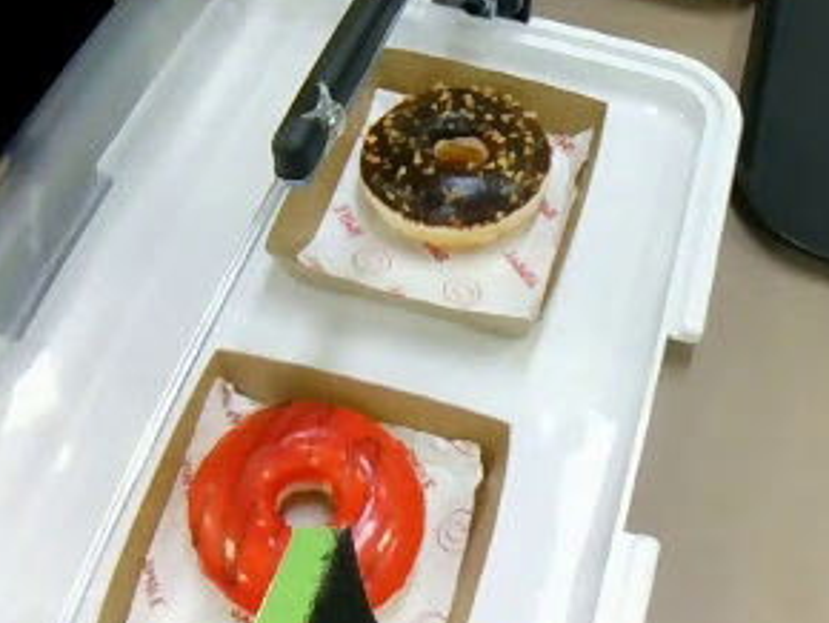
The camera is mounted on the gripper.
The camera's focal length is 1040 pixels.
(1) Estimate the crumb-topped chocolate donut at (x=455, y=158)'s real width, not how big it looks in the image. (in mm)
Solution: About 91 mm across.
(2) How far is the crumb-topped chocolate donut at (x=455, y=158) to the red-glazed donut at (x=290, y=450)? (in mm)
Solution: Roughly 176 mm in a straight line.
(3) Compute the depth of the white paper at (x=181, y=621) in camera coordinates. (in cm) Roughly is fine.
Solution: I'd estimate 36 cm.
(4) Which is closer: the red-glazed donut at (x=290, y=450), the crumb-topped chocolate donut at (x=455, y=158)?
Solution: That would be the red-glazed donut.
